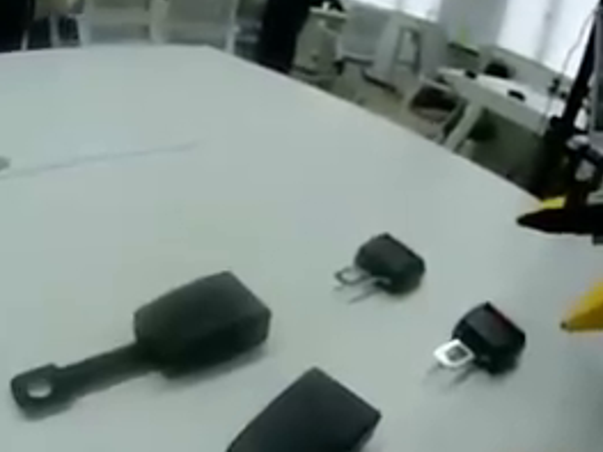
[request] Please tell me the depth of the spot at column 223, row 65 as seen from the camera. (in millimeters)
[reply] Around 1004 mm
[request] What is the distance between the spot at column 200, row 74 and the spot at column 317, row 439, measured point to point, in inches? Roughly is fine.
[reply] Around 31 in
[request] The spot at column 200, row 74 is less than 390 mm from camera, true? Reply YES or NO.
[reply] NO
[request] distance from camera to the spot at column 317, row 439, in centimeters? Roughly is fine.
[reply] Around 23 cm
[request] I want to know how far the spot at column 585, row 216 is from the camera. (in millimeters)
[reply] Around 353 mm
